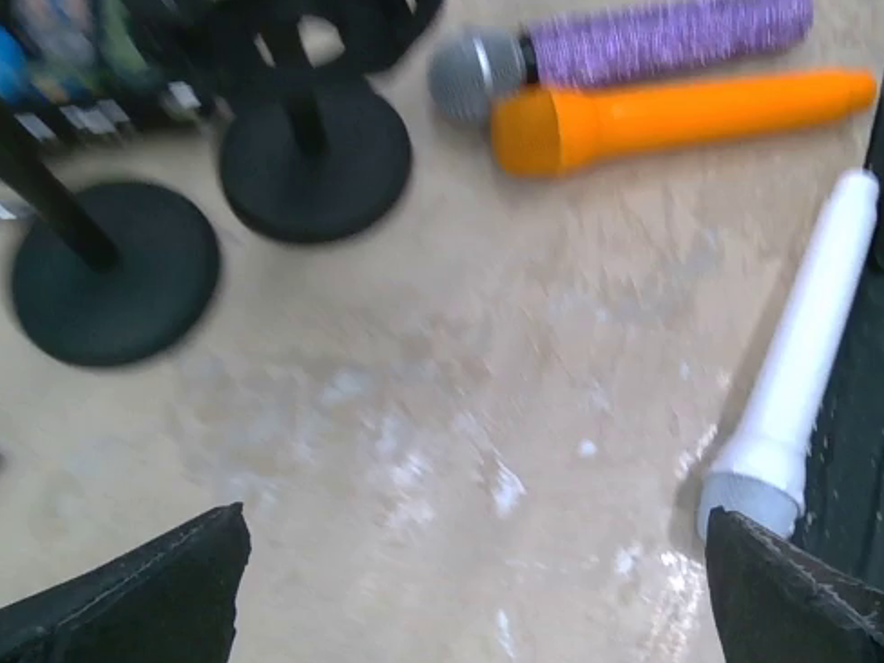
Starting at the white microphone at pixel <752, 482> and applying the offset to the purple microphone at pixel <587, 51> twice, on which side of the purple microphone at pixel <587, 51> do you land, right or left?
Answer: left
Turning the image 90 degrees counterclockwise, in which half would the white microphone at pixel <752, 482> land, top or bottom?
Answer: top
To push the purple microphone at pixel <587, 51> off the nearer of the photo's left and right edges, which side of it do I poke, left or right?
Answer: left
